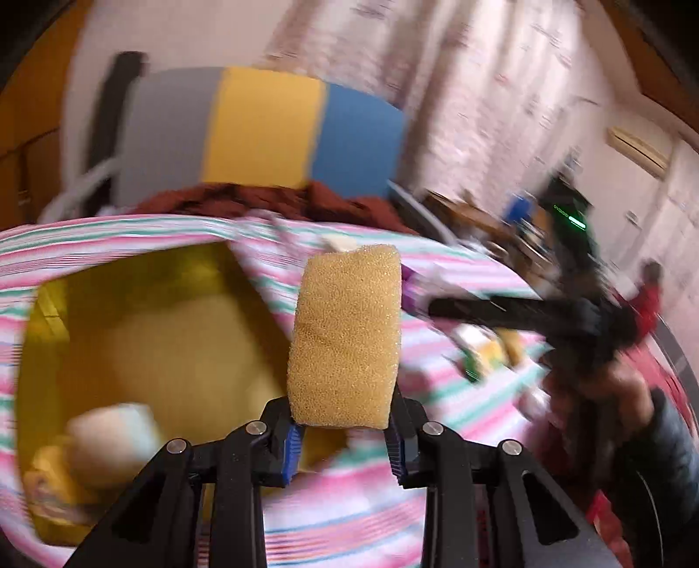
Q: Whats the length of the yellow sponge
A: 2.4 inches
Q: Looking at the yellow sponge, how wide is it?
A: 1.4 inches
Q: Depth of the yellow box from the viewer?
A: 9.1 inches
